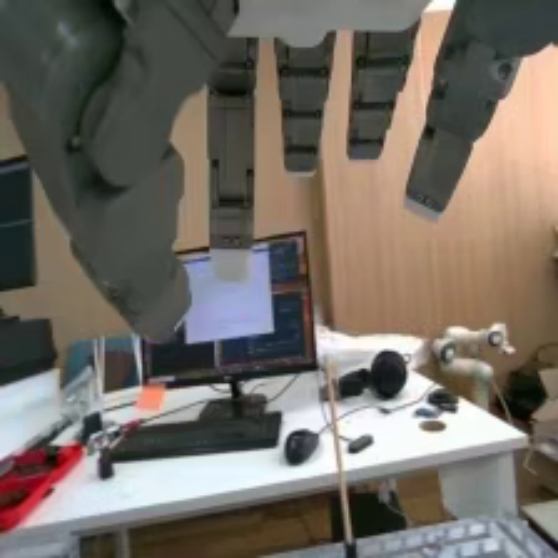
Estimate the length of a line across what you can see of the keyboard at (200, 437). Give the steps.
Real span ≈ 41.8 cm
Endpoints: (117, 445), (278, 430)
Span in the image = √((278 − 117)² + (445 − 430)²) = 162 px
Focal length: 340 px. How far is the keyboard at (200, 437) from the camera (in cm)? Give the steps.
Depth = focal length × real span / span in the image = 340 × 41.8 / 162 = 87.7 cm
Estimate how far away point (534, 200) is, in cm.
270.7
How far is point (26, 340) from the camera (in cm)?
111.2
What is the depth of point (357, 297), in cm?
250.8
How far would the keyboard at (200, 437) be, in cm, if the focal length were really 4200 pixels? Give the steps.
Depth = focal length × real span / span in the image = 4200 × 41.8 / 162 = 1083.7 cm
